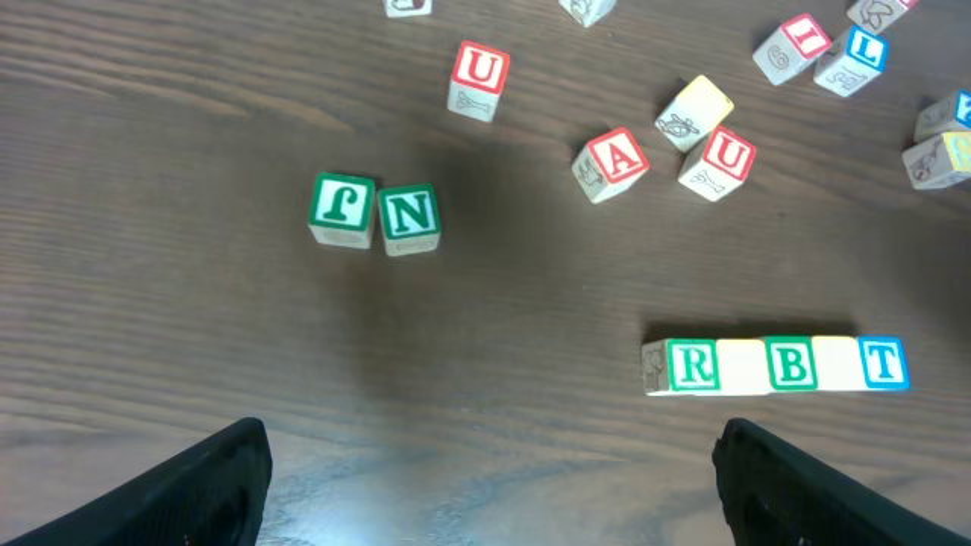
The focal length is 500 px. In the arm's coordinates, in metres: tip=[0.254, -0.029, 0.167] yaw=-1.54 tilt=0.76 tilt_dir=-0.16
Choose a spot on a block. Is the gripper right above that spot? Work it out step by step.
Block: at (342, 205)
Where the gripper would land: (427, 428)
Error right in the picture ≈ -0.051 m
Error up in the picture ≈ 0.110 m
Picture right, in the arm's axes = (cos(yaw), sin(yaw)) = (cos(-1.54), sin(-1.54)) = (0.031, -1.000)
Picture up, in the arm's axes = (-sin(yaw), cos(yaw)) = (1.000, 0.031)
Move = error right * picture right + error up * picture up = -0.051 * (0.031, -1.000) + 0.110 * (1.000, 0.031) = (0.108, 0.054) m
Goal = tip + move = (0.254, -0.029) + (0.108, 0.054) = (0.362, 0.025) m
Distance to move = sqrt(0.108^2 + 0.054^2) = 0.121 m
Lined up (within 0.02 m)? 0.121 >= 0.02, so no
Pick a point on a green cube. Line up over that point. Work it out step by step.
Green cube: at (410, 203)
Where the gripper would land: (427, 428)
Error right in the picture ≈ -0.017 m
Error up in the picture ≈ 0.114 m
Picture right, in the arm's axes = (cos(yaw), sin(yaw)) = (cos(-1.54), sin(-1.54)) = (0.031, -1.000)
Picture up, in the arm's axes = (-sin(yaw), cos(yaw)) = (1.000, 0.031)
Move = error right * picture right + error up * picture up = -0.017 * (0.031, -1.000) + 0.114 * (1.000, 0.031) = (0.113, 0.021) m
Goal = tip + move = (0.254, -0.029) + (0.113, 0.021) = (0.367, -0.008) m
Distance to move = sqrt(0.113^2 + 0.021^2) = 0.115 m
Lined up before moving (within 0.02 m)? 0.115 >= 0.02, so no
